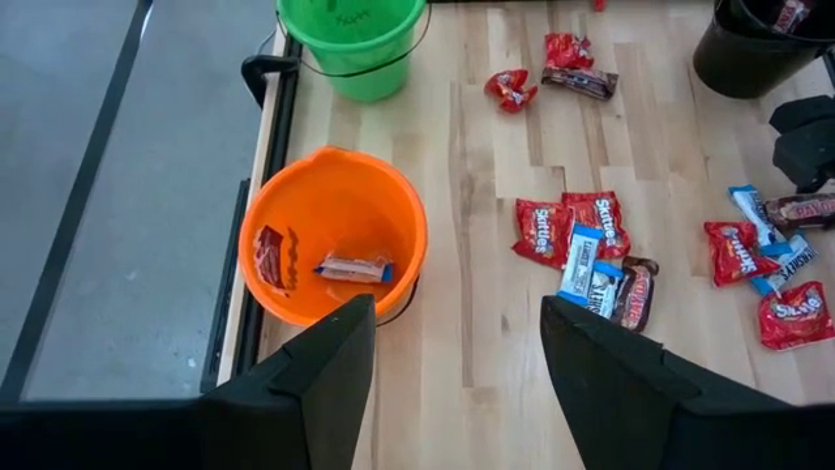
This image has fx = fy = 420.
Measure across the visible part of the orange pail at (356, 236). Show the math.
True span ≈ 16.8 cm
Endpoints: (240, 236), (427, 236)
Span in the image = 427 − 240 = 187 px
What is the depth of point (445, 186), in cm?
53.5
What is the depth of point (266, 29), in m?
1.770
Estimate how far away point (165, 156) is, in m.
1.579
